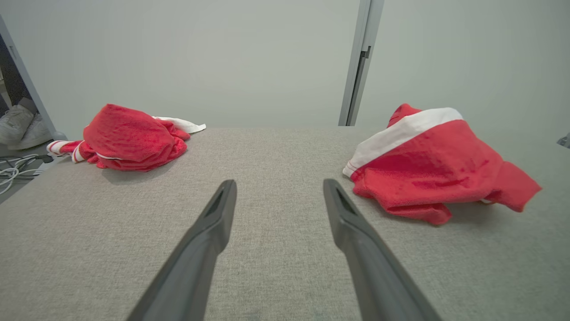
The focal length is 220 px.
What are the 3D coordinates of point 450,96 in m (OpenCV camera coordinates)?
(0.569, -0.199, 0.733)

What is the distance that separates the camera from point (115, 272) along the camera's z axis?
179 millimetres

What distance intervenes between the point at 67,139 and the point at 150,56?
40.6 cm

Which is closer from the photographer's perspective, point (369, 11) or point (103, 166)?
point (103, 166)

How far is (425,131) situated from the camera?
0.217m

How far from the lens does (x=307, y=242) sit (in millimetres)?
205

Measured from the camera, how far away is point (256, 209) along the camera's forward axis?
23.7 cm

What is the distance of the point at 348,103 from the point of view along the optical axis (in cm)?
71.9

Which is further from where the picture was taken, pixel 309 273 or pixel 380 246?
pixel 309 273

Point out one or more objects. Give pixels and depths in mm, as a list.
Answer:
- garment (432, 164): 214 mm

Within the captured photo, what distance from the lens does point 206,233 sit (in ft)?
0.241

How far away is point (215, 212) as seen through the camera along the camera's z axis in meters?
0.082

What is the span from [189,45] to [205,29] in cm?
6.1

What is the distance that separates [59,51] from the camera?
546mm

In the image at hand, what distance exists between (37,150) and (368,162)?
5.195 ft

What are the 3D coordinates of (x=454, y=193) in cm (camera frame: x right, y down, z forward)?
(16.1, 3.6, 20.2)

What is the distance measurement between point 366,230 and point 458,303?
0.555 ft

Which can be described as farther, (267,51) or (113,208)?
(267,51)
